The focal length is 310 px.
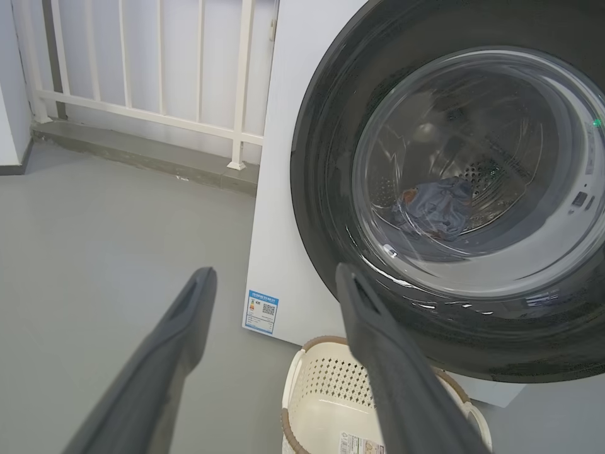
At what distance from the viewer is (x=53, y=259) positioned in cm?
77.4

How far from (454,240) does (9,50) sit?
1552 millimetres

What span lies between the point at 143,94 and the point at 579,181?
4.470 feet

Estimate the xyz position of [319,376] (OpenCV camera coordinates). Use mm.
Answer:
(29, 267, 560)

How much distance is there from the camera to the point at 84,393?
19.91 inches

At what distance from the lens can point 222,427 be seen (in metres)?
0.506

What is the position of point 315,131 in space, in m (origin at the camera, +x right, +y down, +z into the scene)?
(0.017, -0.131, 0.421)

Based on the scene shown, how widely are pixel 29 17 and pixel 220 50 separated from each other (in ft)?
2.612

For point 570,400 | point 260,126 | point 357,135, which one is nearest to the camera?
point 357,135

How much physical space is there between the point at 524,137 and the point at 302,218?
0.320 metres

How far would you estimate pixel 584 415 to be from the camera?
639 mm

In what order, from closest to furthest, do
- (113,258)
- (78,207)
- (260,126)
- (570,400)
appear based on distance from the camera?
1. (570,400)
2. (113,258)
3. (78,207)
4. (260,126)

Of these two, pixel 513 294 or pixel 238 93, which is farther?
pixel 238 93

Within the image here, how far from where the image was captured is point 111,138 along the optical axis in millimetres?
1339

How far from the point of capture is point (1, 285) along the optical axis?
0.670 meters

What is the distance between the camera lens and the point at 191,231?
994 millimetres

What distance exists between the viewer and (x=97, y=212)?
998 millimetres

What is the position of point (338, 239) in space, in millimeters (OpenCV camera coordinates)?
(56, 20, 488)

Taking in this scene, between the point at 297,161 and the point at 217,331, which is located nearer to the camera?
the point at 297,161

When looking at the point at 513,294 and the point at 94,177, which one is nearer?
the point at 513,294

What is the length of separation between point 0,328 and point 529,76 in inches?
38.87

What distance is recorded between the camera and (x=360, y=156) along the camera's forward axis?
1.500 feet

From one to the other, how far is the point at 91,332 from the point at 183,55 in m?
0.977
